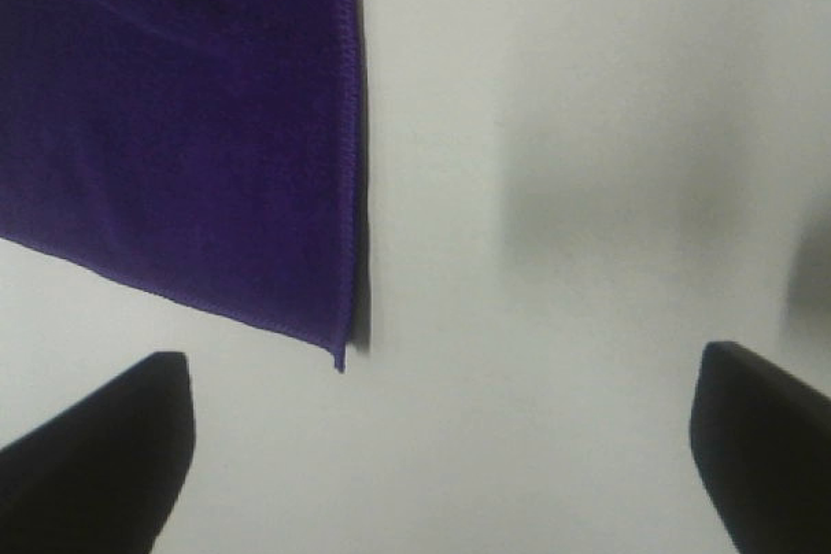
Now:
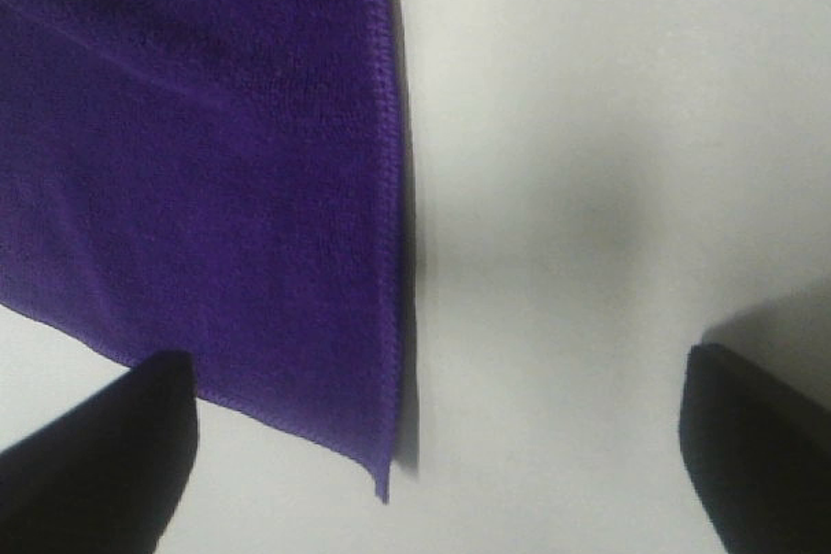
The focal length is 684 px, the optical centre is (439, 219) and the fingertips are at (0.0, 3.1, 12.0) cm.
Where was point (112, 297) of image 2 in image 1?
[120, 226]
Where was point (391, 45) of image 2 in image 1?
[352, 1]
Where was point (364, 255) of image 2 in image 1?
[328, 170]
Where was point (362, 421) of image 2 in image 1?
[325, 310]
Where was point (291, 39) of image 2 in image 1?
out of view
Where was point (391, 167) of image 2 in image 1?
[351, 97]
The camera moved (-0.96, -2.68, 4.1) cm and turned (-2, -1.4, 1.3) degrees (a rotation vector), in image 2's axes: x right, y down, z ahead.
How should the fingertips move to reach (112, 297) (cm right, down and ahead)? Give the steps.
In image 1: (120, 226)
Lens distortion: small
Corrected for the turn = (120, 226) rotated by (2, 1.4, -1.3) degrees = (140, 209)
Parallax in y = 209 - 297 = -88 px
Pixels from centre = 209 - 219 = -10 px
Depth = (focal length * move down - pixels from centre * move ahead) / parallax = (684 * (-2.68) - (-10) * 4.1) / (-88) = (-1833.12 - (-41)) / (-88) = -1792.12 / (-88) = 20.4 cm
Right of the camera = (x - centre x) * depth / focal length = (112 - 439) * 20.4 / 684 = -9.8 cm
Down from the camera = (y - centre y) * depth / focal length = (297 - 219) * 20.4 / 684 = 2.3 cm
From the fingertips = (right, down, depth) - fingertips = (-9.8, 2.3, 20.4) - (0.0, 3.1, 12.0) = (-9.8, -0.8, 8.4) cm
Between the fingers? no
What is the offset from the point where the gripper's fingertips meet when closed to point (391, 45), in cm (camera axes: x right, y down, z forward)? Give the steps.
In image 1: (352, 1)
Lens distortion: small
Corrected for the turn = (352, 1) rotated by (2, 1.4, -1.3) degrees = (363, -23)
Parallax in y = -23 - 45 = -68 px
Pixels from centre = -23 - 219 = -242 px
Depth = (focal length * move down - pixels from centre * move ahead) / parallax = (684 * (-2.68) - (-242) * 4.1) / (-68) = (-1833.12 - (-992.2)) / (-68) = -840.92 / (-68) = 12.4 cm
Right of the camera = (x - centre x) * depth / focal length = (391 - 439) * 12.4 / 684 = -0.9 cm
Down from the camera = (y - centre y) * depth / focal length = (45 - 219) * 12.4 / 684 = -3.2 cm
From the fingertips = (right, down, depth) - fingertips = (-0.9, -3.2, 12.4) - (0.0, 3.1, 12.0) = (-0.9, -6.3, 0.4) cm
Between the fingers? no
